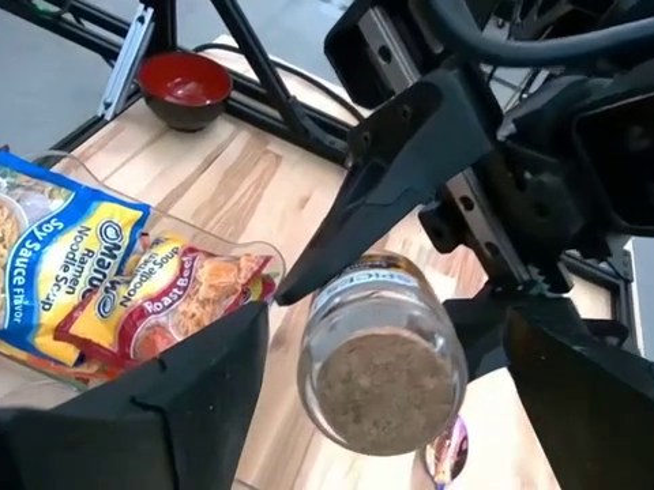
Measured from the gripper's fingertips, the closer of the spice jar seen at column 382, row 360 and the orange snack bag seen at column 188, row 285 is the spice jar.
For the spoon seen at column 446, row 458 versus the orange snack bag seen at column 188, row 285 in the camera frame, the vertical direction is down.
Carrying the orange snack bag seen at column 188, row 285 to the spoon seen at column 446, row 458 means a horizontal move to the right in the frame.
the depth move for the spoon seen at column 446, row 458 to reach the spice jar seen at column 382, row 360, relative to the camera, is closer
